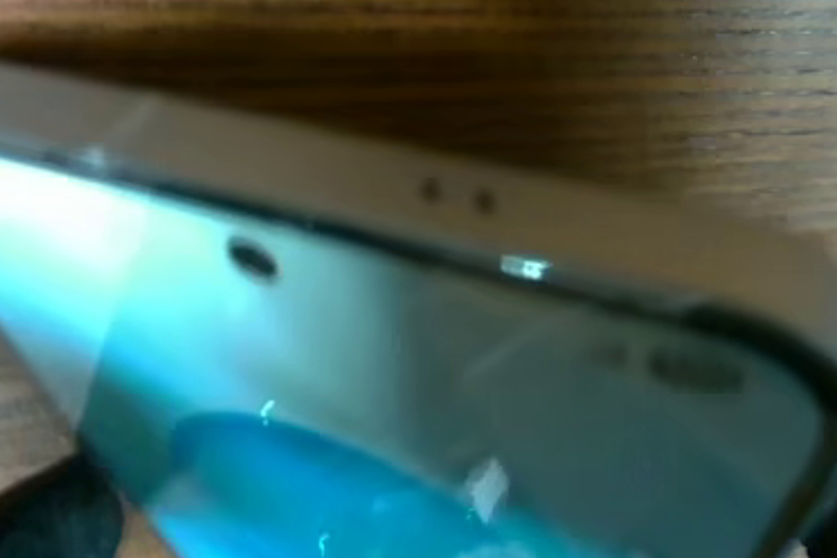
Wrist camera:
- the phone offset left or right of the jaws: right: 1 millimetre
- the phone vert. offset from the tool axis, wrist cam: up: 28 millimetres
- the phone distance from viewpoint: 69 millimetres
